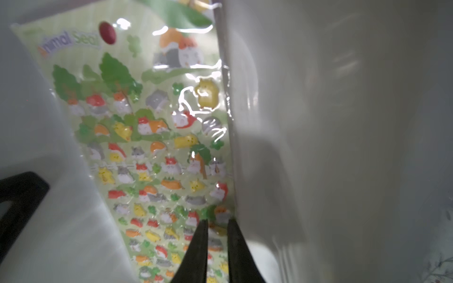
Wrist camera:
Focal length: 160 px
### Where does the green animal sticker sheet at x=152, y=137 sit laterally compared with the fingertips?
3.3 cm left.

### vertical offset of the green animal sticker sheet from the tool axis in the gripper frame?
5.4 cm up.

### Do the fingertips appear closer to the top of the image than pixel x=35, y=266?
Yes.

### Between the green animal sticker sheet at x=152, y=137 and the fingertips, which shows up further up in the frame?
The green animal sticker sheet at x=152, y=137.

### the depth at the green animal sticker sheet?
About 7.6 cm.

